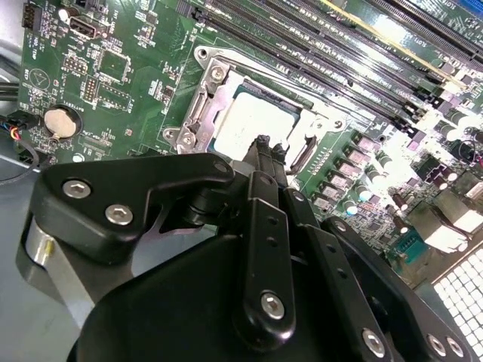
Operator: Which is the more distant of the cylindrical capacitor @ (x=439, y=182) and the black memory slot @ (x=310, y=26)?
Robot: The cylindrical capacitor
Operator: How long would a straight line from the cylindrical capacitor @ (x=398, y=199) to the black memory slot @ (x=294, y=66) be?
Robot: 12.2 cm
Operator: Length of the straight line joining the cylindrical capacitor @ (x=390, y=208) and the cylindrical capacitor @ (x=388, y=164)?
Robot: 4.3 cm
